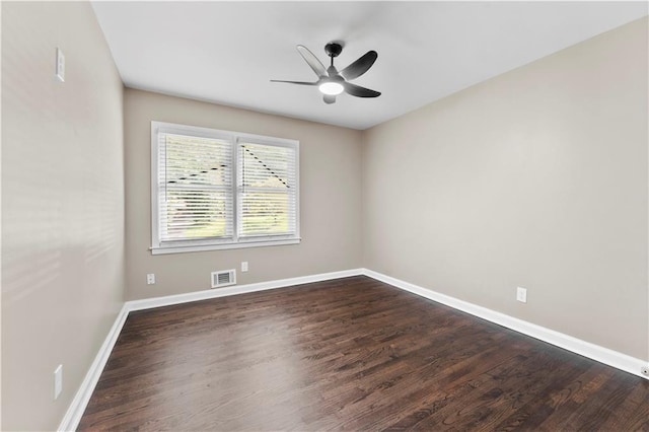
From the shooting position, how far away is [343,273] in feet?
15.4

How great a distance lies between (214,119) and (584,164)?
3943 mm

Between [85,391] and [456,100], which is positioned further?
[456,100]

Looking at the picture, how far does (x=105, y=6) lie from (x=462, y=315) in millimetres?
4155

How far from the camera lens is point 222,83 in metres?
3.04

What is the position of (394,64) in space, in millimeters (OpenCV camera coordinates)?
(682, -1466, 2654)

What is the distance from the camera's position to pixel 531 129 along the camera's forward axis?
2.60 m

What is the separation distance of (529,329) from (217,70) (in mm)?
3959

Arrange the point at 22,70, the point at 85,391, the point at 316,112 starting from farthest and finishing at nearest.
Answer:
the point at 316,112 > the point at 85,391 > the point at 22,70

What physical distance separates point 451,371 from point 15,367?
7.87 ft

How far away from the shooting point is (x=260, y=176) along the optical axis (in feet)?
13.0

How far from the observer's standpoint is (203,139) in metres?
3.56

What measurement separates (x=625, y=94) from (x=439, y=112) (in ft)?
5.56

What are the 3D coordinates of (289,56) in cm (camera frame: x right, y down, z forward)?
(-32, -146, 251)

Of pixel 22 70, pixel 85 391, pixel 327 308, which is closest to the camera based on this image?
pixel 22 70

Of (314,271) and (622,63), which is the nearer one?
(622,63)

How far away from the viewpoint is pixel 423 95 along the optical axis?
11.1 feet

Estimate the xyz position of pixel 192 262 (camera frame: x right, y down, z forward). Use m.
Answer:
(-1.70, 0.59, 3.52)

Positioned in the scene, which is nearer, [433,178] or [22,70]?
[22,70]

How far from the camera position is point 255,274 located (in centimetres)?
392

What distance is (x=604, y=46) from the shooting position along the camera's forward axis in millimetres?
2152

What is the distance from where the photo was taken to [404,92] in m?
3.28

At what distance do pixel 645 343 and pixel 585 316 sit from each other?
34cm
